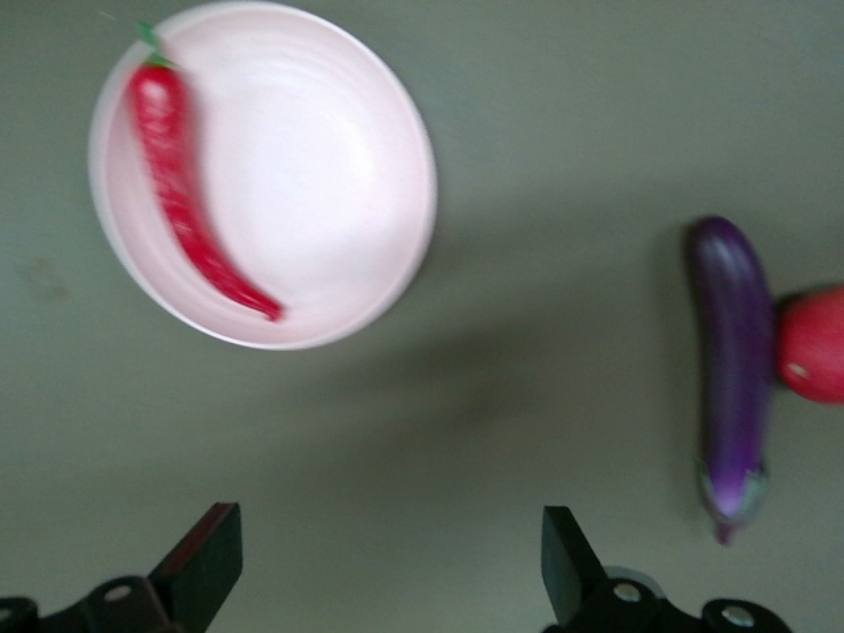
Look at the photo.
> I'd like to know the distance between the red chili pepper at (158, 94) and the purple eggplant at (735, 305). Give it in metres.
0.361
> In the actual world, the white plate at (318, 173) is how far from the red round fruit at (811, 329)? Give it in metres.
0.321
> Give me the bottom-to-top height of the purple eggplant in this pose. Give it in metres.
0.037
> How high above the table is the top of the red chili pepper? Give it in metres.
0.031
